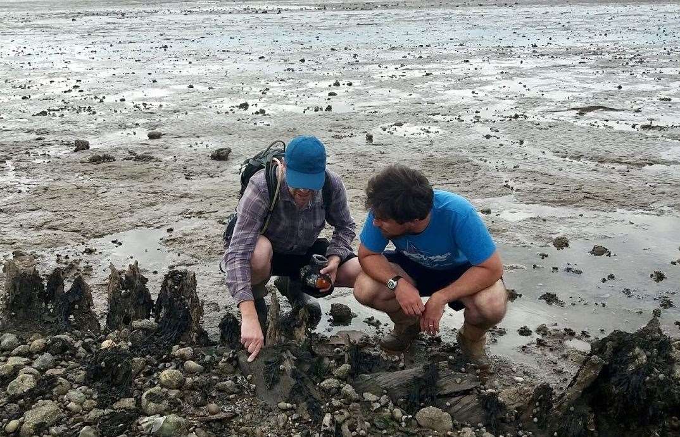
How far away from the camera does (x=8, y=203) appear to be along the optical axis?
741cm

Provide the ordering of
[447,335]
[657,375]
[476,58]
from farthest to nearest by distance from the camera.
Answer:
[476,58] > [447,335] > [657,375]

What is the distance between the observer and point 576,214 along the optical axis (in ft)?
22.6

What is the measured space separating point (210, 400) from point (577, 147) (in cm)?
698

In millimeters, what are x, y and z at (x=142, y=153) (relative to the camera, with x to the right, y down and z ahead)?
(-2939, -969, 9273)

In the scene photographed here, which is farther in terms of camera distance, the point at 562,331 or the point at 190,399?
the point at 562,331

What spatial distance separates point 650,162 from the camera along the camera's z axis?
833cm

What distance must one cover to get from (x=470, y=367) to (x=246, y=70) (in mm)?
13178

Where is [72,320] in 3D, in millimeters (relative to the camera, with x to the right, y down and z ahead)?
(-2013, 772, 4699)

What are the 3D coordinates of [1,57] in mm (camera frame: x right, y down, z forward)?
(-10433, -4978, 19250)

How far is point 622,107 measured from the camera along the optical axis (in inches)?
438

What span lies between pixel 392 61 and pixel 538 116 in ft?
23.5

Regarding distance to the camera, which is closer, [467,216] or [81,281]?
[467,216]

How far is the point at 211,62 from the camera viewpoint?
57.9 feet

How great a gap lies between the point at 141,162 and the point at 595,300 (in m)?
6.30

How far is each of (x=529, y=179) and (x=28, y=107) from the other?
9700 mm

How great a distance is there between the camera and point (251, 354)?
4027 mm

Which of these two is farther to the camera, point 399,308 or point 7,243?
point 7,243

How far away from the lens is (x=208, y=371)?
4.13 m

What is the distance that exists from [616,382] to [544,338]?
132 centimetres

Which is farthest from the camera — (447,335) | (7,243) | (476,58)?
(476,58)

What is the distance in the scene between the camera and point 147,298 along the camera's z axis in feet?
15.9

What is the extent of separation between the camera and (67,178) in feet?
26.9
